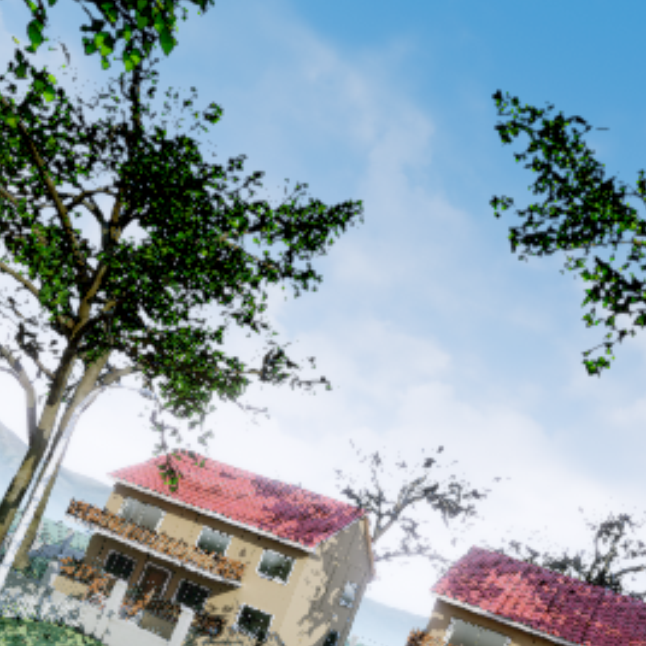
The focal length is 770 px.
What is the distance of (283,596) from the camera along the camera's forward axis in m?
37.9

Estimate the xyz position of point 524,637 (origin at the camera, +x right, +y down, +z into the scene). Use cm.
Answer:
(925, 1448, 3277)

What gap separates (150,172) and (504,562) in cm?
2559

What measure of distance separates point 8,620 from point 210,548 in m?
15.4

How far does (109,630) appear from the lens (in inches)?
1153

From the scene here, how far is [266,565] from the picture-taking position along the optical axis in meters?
39.0

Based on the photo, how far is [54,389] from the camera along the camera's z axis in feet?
100

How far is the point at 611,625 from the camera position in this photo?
108 feet

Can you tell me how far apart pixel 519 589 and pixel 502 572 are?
1759 millimetres

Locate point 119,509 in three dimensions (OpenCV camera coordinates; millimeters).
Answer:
(-11469, 10905, 43730)

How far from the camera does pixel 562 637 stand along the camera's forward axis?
1248 inches

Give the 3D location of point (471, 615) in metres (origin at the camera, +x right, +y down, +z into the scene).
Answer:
(7.01, 13.89, 34.07)

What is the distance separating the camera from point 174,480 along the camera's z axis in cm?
2466

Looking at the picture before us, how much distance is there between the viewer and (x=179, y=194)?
2934 centimetres

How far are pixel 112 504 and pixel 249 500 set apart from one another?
8.04m

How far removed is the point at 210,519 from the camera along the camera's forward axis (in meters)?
41.4

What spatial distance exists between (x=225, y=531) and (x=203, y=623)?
5383 mm
